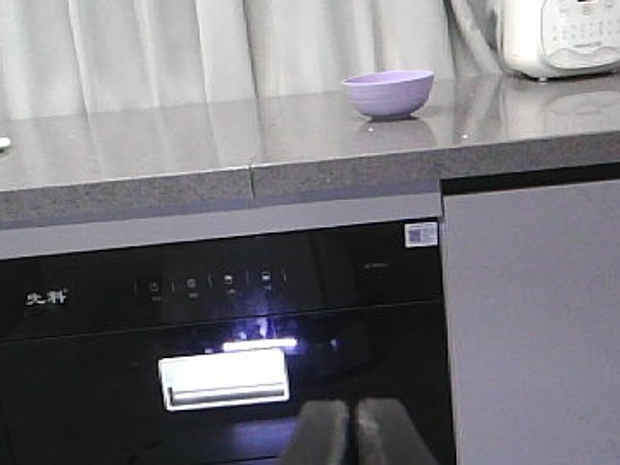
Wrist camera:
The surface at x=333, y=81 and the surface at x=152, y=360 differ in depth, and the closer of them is the surface at x=152, y=360.
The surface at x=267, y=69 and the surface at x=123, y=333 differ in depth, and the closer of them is the surface at x=123, y=333.
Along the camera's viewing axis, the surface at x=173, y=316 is 112 cm out.
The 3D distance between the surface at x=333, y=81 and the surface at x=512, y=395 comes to 76 cm.
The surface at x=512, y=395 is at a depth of 113 cm.
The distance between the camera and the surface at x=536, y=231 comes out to 106 cm.
